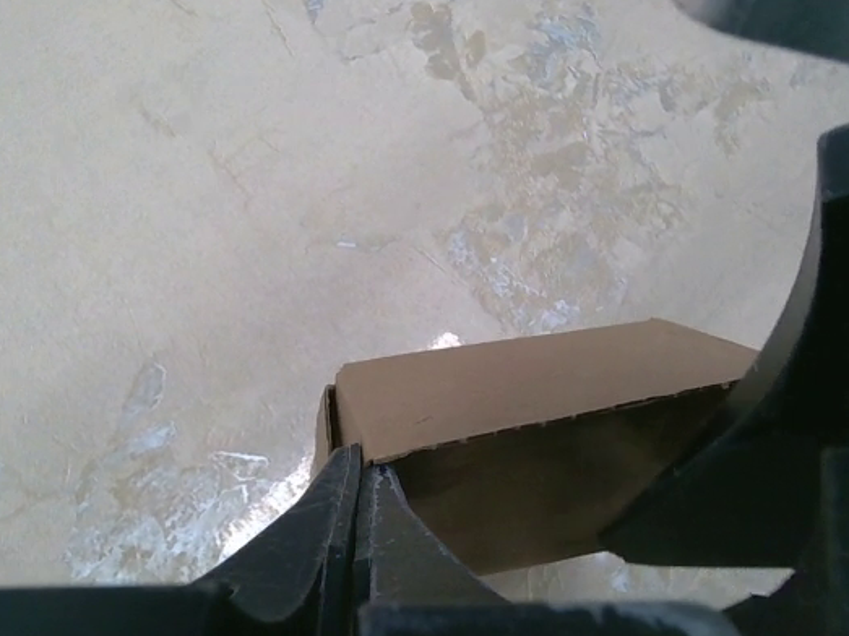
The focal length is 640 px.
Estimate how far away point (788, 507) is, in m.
0.13
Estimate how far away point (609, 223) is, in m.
0.34
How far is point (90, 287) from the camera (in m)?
0.29
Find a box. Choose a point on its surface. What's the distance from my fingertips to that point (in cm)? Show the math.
Where the fingertips would meet: at (363, 468), depth ~ 14.8 cm
Box: at (494, 479), depth ~ 16.5 cm
Ahead = object depth - fingertip depth = 16.5 - 14.8 = 1.7 cm
Right of the fingertips ~ 3.3 cm
Down from the fingertips ~ 0.6 cm
Distance = sqrt(ahead**2 + right**2 + down**2) = sqrt(1.7**2 + 3.3**2 + 0.6**2) = 3.8 cm
